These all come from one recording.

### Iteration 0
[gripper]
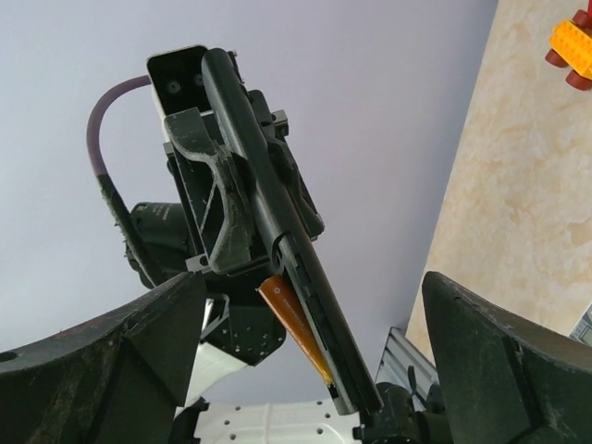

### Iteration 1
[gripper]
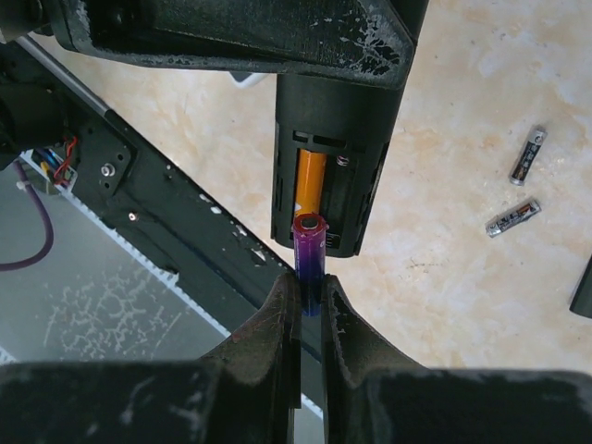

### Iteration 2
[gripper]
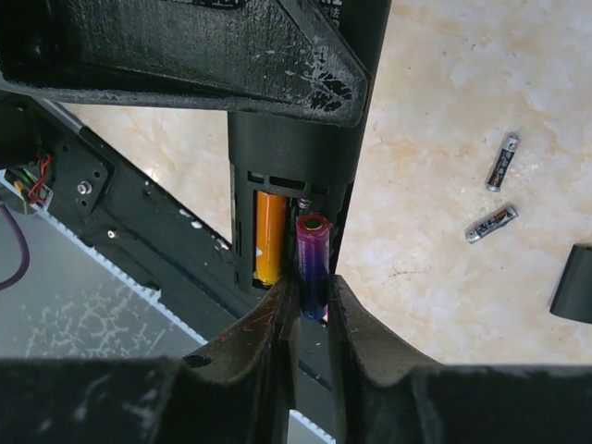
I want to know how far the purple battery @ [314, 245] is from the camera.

Somewhere near 123 mm.

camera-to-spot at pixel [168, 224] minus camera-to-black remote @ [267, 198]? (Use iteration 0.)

162 mm behind.

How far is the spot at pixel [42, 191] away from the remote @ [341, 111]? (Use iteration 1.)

roughly 472 mm

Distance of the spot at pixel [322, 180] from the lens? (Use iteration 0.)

I'd estimate 753 mm.

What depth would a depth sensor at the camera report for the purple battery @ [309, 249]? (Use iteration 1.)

Approximately 127 mm.

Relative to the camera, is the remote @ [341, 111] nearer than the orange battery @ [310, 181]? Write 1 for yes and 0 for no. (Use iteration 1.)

1

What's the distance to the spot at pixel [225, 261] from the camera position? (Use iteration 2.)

I'd say 409 mm.

